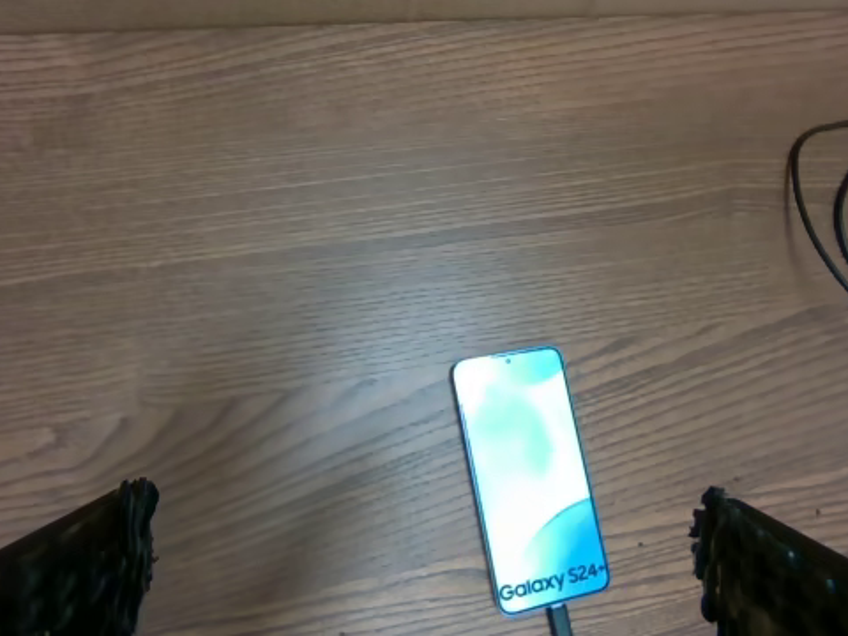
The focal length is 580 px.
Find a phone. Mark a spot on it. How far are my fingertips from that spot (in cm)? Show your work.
Where the fingertips would meet: at (424, 522), depth ≈ 9.5 cm
Phone: at (541, 529), depth ≈ 35.8 cm
Ahead = object depth − fingertip depth = 35.8 − 9.5 = 26.3 cm
Right of the fingertips ≈ 7.0 cm
Down from the fingertips ≈ 9.8 cm
Total distance = √(ahead² + right² + down²) = √(26.3² + 7.0² + 9.8²) = 28.9 cm
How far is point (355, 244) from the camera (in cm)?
38.1
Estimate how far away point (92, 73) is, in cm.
37.1
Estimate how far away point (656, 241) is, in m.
0.423
